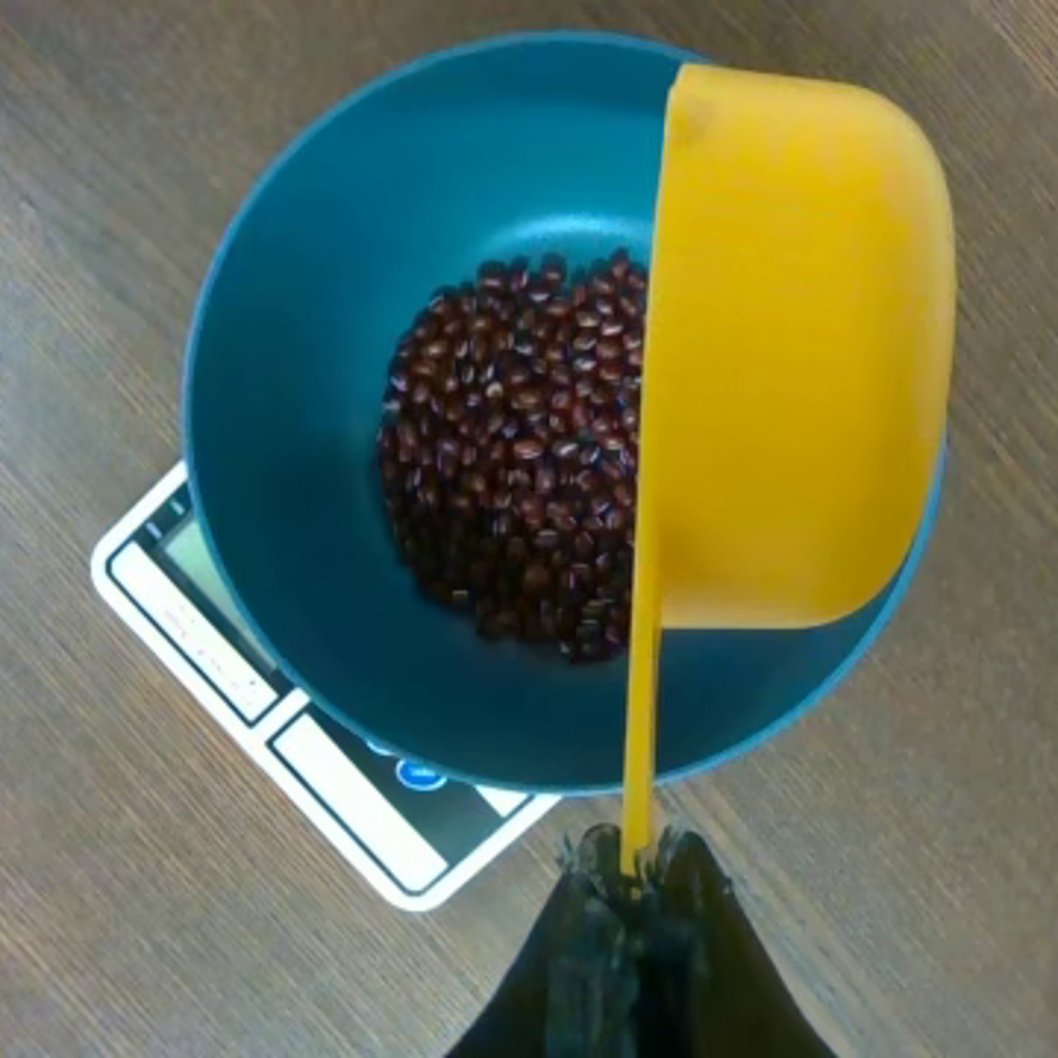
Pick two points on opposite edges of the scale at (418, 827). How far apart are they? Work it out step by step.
Physical size ≈ 15.5 cm
Edges: (112, 528), (487, 862)
Apparent size = √((487 - 112)² + (862 - 528)²) = 502 px
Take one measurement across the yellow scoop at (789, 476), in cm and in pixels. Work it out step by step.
Physical size ≈ 2.9 cm
Edges: (641, 467), (925, 485)
Apparent size = √((925 - 641)² + (485 - 467)²) = 285 px
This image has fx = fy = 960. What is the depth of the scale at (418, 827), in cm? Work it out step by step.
Distance = focal length · physical size / apparent size = 960 · 15.5 / 502 = 29.6 cm
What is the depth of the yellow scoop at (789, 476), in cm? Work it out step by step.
Distance = focal length · physical size / apparent size = 960 · 2.9 / 285 = 9.8 cm
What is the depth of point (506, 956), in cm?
31.4
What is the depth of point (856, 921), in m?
0.319
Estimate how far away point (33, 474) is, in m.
0.307
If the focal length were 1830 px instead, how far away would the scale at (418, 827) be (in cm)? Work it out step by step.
Distance = focal length · physical size / apparent size = 1830 · 15.5 / 502 = 56.5 cm
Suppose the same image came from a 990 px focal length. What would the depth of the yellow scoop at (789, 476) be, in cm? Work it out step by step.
Distance = focal length · physical size / apparent size = 990 · 2.9 / 285 = 10.1 cm
